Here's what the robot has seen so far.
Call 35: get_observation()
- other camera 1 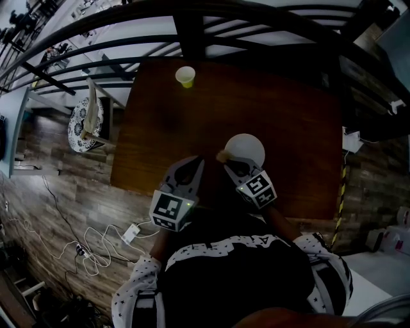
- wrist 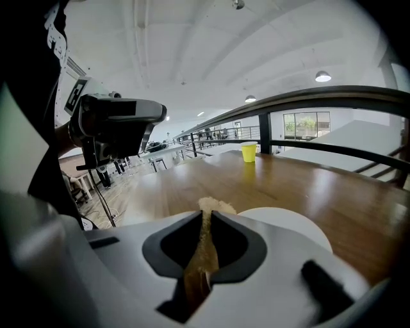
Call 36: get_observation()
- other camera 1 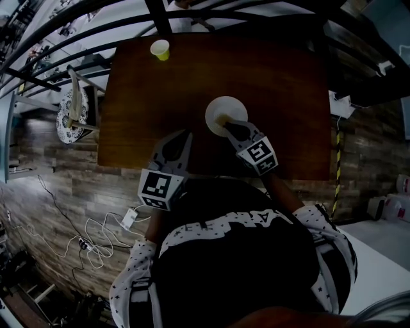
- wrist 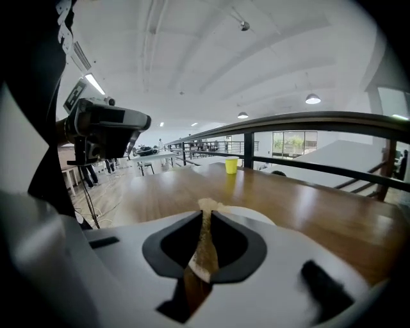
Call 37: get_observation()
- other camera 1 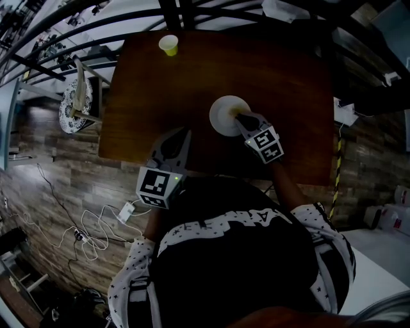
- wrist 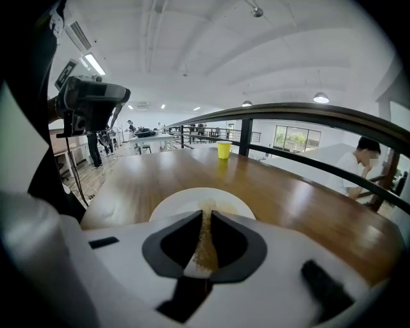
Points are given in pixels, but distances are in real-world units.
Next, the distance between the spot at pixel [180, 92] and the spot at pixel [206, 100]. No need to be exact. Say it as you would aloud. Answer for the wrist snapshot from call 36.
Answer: fifty-two inches
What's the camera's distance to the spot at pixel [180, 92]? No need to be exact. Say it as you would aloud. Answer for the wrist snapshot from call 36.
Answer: one hundred forty inches
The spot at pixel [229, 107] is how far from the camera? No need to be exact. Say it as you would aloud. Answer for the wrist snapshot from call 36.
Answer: one hundred ninety-four inches
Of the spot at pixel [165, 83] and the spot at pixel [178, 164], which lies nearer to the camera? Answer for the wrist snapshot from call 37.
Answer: the spot at pixel [178, 164]
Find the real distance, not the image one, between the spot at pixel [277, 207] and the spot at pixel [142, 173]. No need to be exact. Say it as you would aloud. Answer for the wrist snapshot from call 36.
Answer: one hundred twenty-four inches
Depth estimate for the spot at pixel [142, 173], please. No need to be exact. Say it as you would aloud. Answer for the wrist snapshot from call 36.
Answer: one hundred inches
